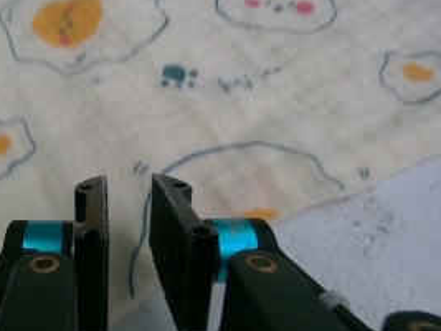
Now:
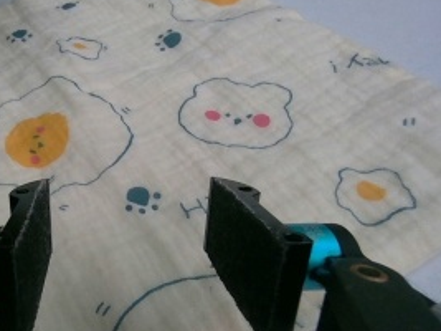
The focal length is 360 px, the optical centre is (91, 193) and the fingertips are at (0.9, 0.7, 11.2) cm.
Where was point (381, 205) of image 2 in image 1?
[426, 85]
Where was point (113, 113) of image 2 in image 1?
out of view
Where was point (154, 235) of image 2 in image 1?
[191, 108]
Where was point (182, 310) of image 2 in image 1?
[221, 173]
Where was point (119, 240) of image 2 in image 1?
[155, 111]
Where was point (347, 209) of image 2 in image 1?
[391, 89]
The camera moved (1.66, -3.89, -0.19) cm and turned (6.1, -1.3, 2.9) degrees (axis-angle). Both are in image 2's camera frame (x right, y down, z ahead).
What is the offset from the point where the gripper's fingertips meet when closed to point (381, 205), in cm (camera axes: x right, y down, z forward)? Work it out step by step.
Match in image 1: (426, 85)
Lens distortion: small
With the camera's turn undone = (426, 85) rotated by (-6.1, 1.3, -2.9) degrees = (427, 107)
Shift in y = 107 - 205 = -98 px
Pixels from centre = 107 - 193 = -86 px
Depth = (focal length * move down - pixels from centre * move ahead) / shift = (360 * (-3.89) - (-86) * (-0.19)) / (-98) = (-1400.4 - 16.34) / (-98) = -1416.74 / (-98) = 14.5 cm
Right of the camera = (x - centre x) * depth / focal length = (381 - 91) * 14.5 / 360 = 11.7 cm
Down from the camera = (y - centre y) * depth / focal length = (205 - 193) * 14.5 / 360 = 0.5 cm
Offset = (right, down, depth) - fingertips = (11.7, 0.5, 14.5) - (0.9, 0.7, 11.2) = (10.8, -0.2, 3.3) cm
If I closed now, would that point be between the fingertips? no
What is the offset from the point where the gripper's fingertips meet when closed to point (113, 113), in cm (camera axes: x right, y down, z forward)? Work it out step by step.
Match in image 1: out of view, so can't triangulate
Estimated depth: about 19.5 cm
Right of the camera = (x - centre x) * depth / focal length = (113 - 91) * 19.5 / 360 = 1.2 cm
Down from the camera = (y - centre y) * depth / focal length = (113 - 193) * 19.5 / 360 = -4.3 cm
Offset = (right, down, depth) - fingertips = (1.2, -4.3, 19.5) - (0.9, 0.7, 11.2) = (0.3, -5.0, 8.3) cm
If I closed now, would that point be between the fingertips? no
